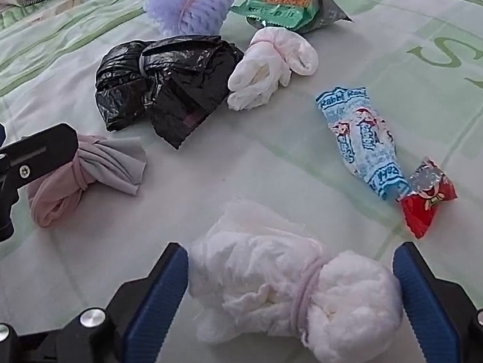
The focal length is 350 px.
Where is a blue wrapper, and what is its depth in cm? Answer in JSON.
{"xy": [364, 138], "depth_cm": 17.8}
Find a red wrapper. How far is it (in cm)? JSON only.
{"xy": [431, 187], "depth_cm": 14.3}
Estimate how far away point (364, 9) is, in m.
0.318
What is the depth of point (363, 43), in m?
0.268
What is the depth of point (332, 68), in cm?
24.5
